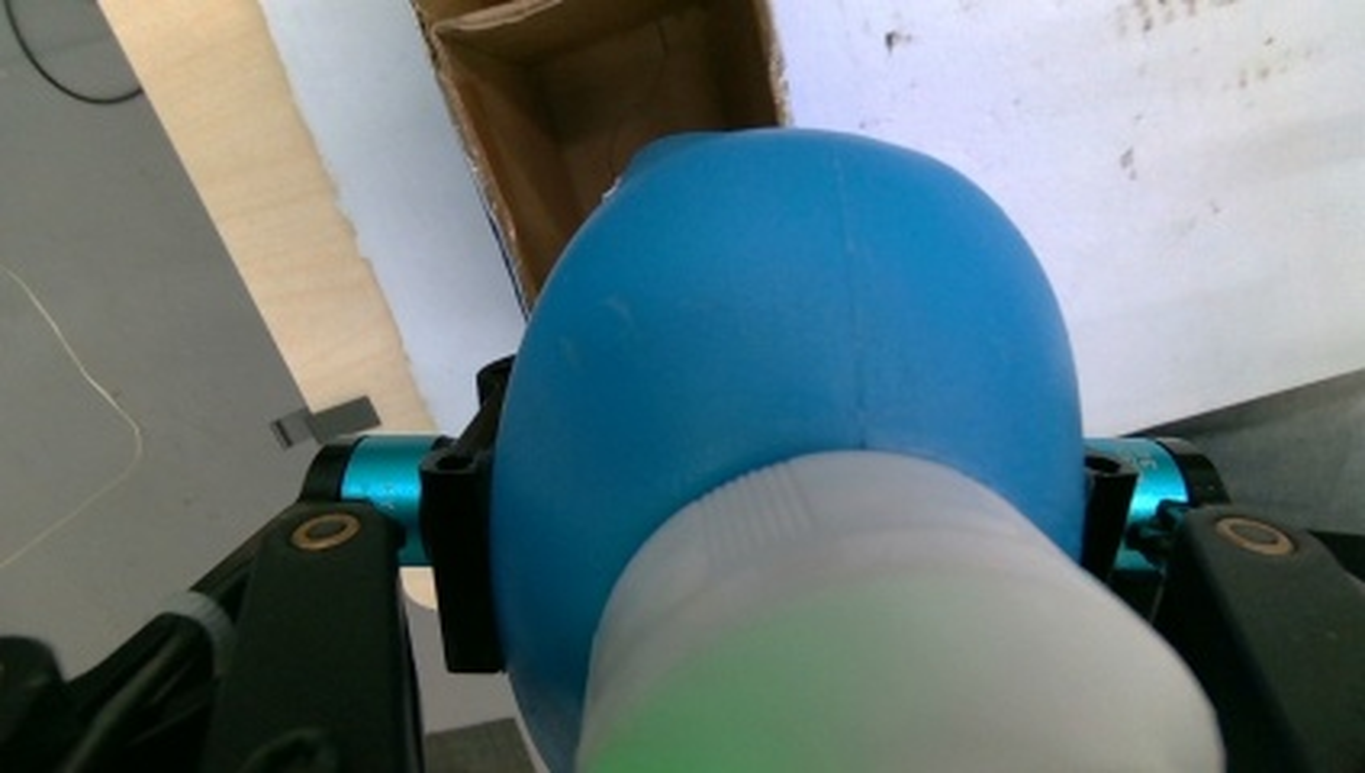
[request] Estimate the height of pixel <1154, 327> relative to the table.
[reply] ~0.0 centimetres
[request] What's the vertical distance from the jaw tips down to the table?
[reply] ~28.5 centimetres
